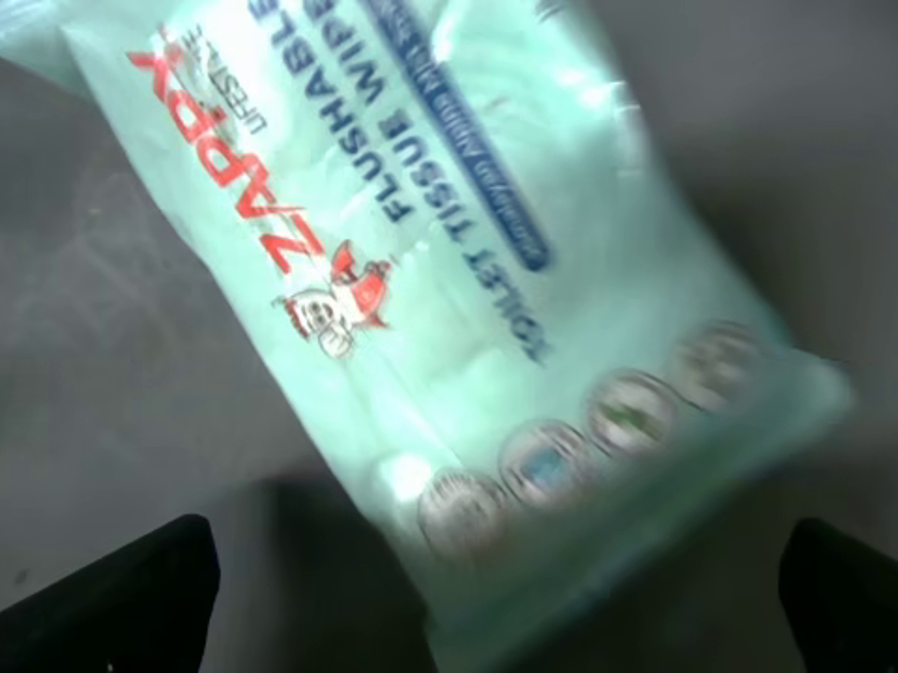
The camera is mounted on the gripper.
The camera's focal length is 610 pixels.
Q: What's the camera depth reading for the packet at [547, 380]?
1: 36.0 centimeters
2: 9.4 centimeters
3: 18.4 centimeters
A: 2
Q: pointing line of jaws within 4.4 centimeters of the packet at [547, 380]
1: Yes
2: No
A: 1
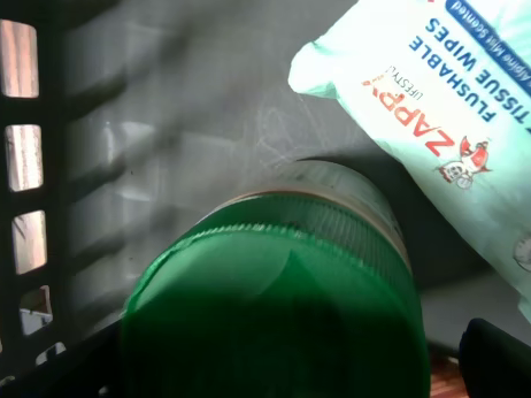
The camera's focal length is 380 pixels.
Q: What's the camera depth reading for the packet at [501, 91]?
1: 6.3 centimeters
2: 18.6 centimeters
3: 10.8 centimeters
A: 3
